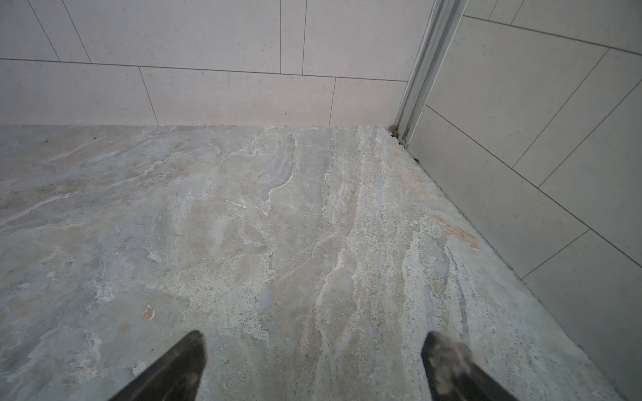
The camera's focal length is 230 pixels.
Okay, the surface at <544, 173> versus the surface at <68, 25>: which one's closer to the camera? surface at <544, 173>
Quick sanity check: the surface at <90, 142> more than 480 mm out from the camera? No
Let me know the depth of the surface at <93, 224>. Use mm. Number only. 226
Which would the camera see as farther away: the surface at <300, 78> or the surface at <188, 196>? surface at <300, 78>
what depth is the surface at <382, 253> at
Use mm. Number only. 236
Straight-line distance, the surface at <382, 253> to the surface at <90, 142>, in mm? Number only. 420
